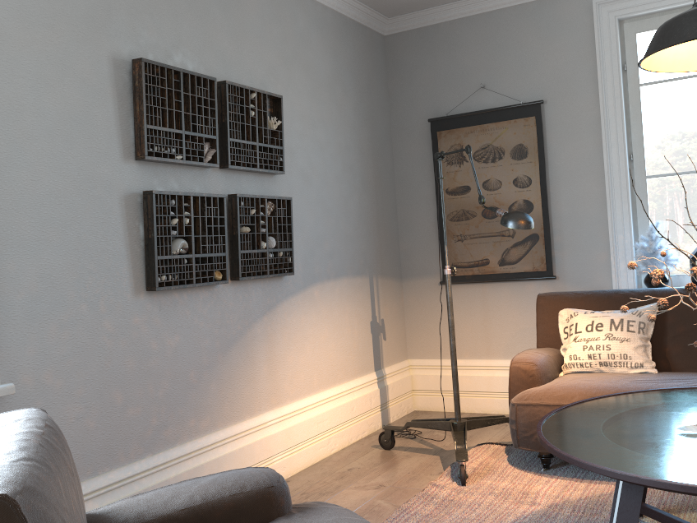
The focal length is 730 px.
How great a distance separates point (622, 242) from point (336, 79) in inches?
79.4

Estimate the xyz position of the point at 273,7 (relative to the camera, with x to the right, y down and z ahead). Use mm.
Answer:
(-409, -1380, 3966)

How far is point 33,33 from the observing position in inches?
104

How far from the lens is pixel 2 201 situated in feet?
8.17

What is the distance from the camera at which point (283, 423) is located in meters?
3.78

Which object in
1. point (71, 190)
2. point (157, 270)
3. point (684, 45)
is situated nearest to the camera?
point (684, 45)

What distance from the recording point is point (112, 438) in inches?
112

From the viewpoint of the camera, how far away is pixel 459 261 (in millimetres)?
4920

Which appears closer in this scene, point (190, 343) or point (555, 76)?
point (190, 343)

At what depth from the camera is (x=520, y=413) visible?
3.45 meters

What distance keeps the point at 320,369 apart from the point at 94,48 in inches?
83.1

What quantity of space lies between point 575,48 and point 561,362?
6.52 ft

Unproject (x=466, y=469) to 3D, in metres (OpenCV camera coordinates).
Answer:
(0.57, 1.00, 3.52)

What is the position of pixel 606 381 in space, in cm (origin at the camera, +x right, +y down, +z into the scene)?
(121, 56, 340)

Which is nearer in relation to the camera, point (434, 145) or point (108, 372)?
point (108, 372)

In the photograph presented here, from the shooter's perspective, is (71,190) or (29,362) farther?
(71,190)

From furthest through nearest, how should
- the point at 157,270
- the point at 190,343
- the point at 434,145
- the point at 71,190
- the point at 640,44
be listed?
the point at 434,145, the point at 640,44, the point at 190,343, the point at 157,270, the point at 71,190

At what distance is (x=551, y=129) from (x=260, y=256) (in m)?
2.14

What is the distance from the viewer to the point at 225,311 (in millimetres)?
3469

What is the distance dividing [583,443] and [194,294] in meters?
1.81

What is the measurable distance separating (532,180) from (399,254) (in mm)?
1070

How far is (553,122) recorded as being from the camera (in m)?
4.59

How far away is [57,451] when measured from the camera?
1.58 metres
